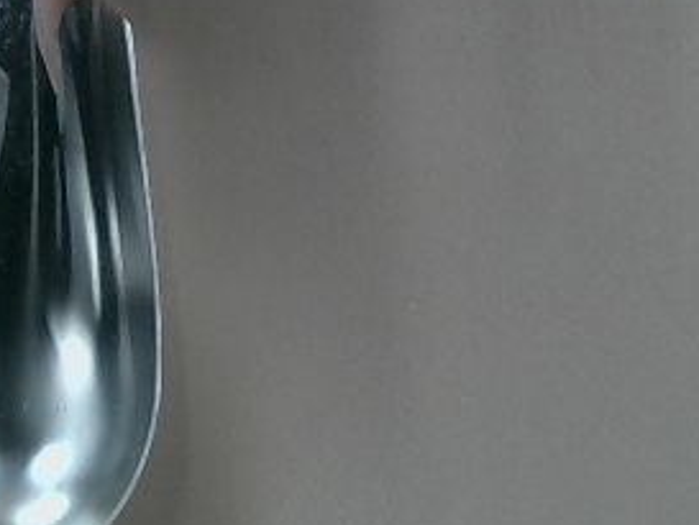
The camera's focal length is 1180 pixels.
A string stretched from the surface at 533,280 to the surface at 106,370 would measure 105 mm.
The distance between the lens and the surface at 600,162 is 292 mm.
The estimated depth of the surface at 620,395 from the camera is 297 mm.
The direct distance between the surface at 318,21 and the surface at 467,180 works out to 53 mm.
